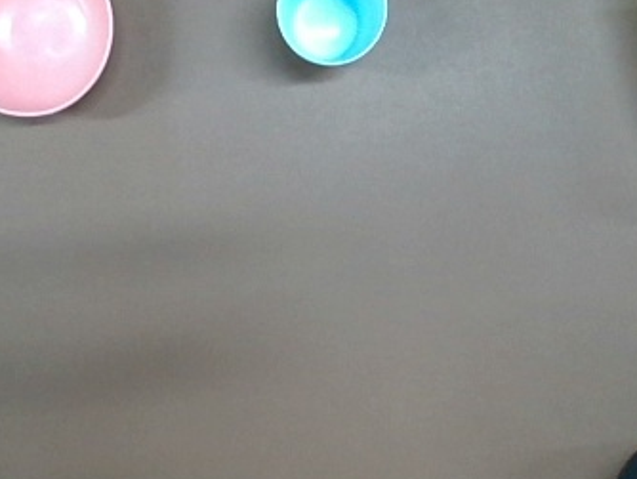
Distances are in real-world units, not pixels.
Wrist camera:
Operator: What's the as-the-crow-flies distance from pixel [634, 405] to pixel [199, 35]? Reply in plain English.
Robot: The straight-line distance between pixel [634, 405] and pixel [199, 35] is 19.0 inches.
Operator: Could you estimate how far pixel [634, 405] is from the camera? Reply in plain English.
Robot: The estimated depth of pixel [634, 405] from the camera is 25.6 inches.
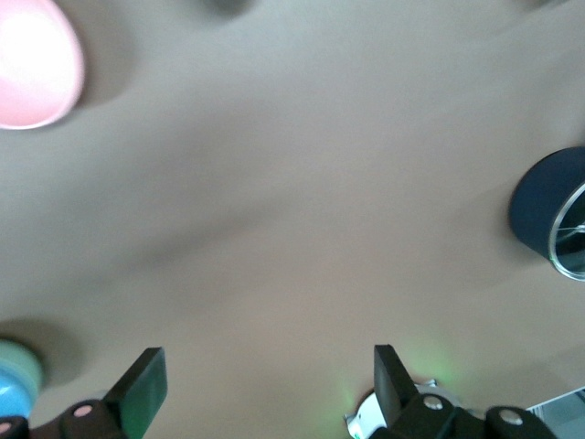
Operator: What's the as-the-crow-flies distance from pixel [412, 121] to pixel [94, 104]? Reply in plain English.
Robot: The straight-line distance between pixel [412, 121] and pixel [94, 104] is 14.5 inches.
Operator: Could you estimate how far pixel [243, 289] is from the camera? Reply in plain English.
Robot: The estimated depth of pixel [243, 289] from the camera is 20.1 inches.
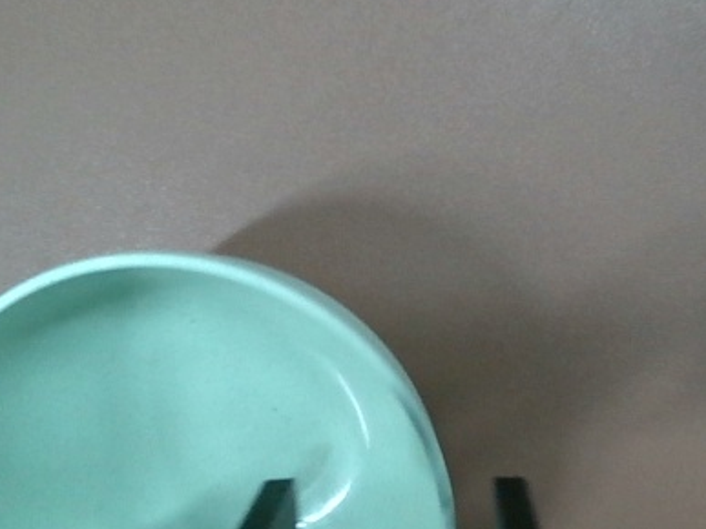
Operator: What's the as-the-crow-flies distance from pixel [686, 345] to pixel [599, 6]? Reply in plain English.
Robot: The straight-line distance between pixel [686, 345] and pixel [599, 6] is 4.0 inches.
Operator: Could you estimate how far pixel [398, 230] is from the camera? Reply in plain English.
Robot: The estimated depth of pixel [398, 230] from the camera is 8.3 inches.
